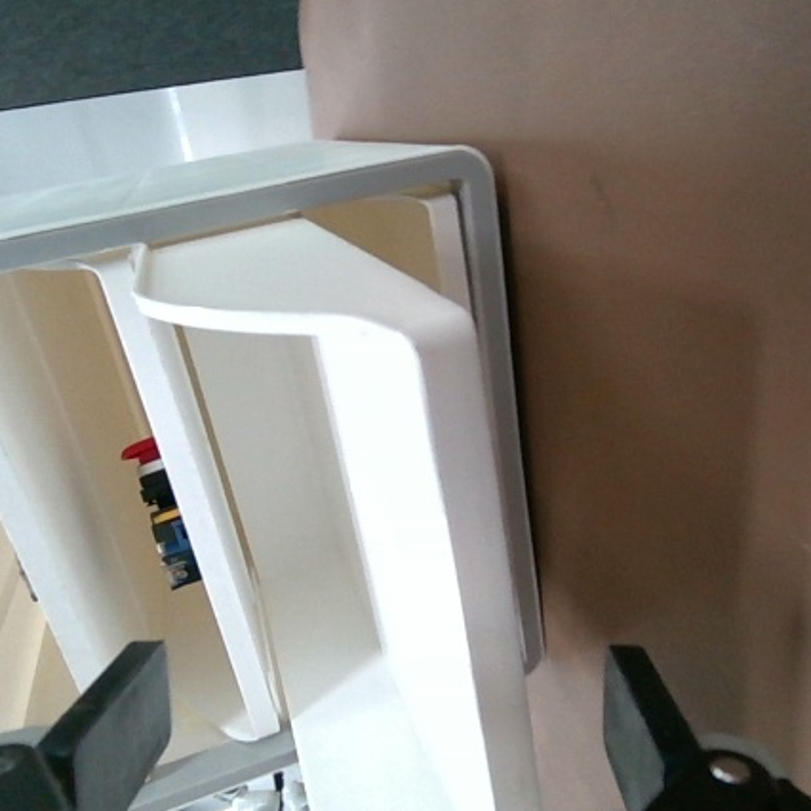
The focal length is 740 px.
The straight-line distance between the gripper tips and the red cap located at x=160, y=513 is 23.1 centimeters.
